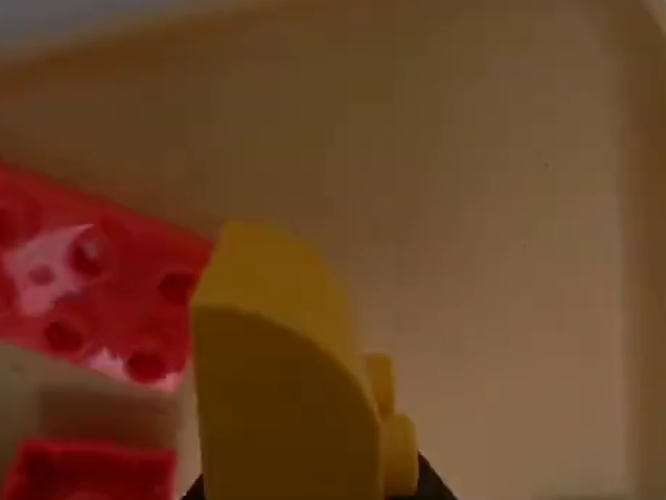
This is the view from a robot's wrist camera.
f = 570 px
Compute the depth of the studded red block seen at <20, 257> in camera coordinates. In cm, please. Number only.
10.1
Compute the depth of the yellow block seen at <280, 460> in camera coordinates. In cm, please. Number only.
6.3
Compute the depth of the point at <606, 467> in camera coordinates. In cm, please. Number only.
15.3
